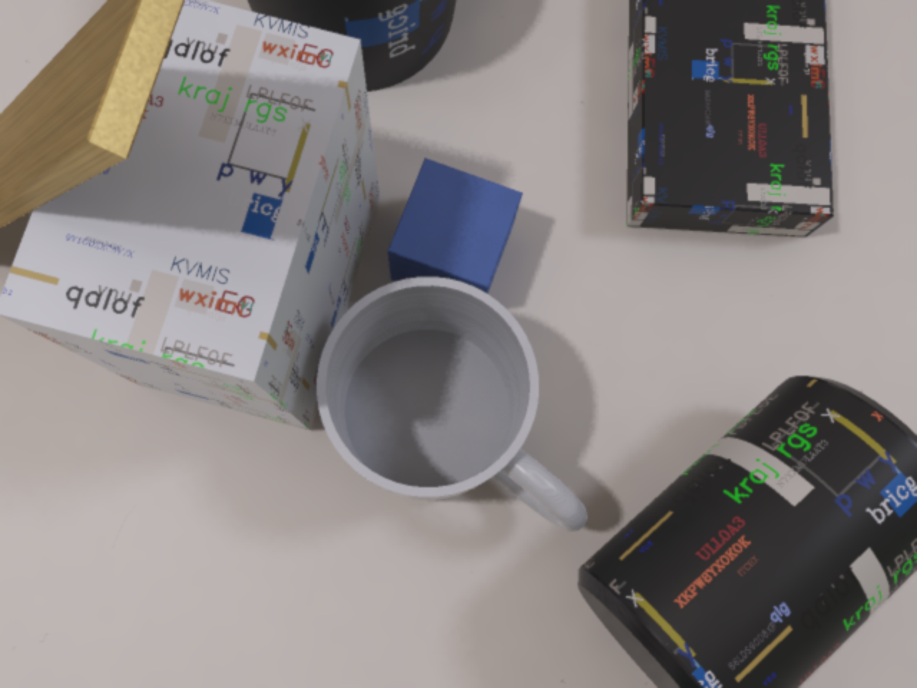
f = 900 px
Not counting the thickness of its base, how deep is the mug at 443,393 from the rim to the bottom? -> 63 millimeters
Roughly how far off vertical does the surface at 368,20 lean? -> 2 deg
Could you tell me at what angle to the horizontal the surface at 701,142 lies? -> 0 deg
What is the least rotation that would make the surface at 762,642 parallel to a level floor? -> 14 deg
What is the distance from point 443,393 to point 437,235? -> 64 millimeters
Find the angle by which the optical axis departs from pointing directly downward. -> 12 deg
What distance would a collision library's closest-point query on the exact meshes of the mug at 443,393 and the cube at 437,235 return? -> 9 millimeters
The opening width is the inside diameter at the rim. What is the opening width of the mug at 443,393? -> 66 millimeters
